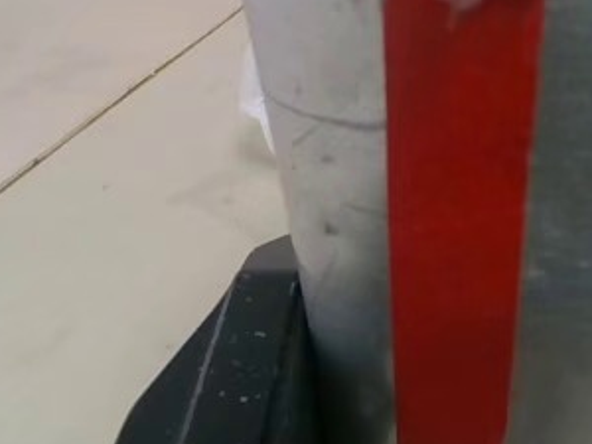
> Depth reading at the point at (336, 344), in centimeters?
roughly 6.9 centimetres
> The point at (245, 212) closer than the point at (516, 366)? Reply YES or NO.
NO
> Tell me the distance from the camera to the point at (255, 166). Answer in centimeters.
roughly 25.2 centimetres
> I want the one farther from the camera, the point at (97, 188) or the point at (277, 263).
the point at (97, 188)
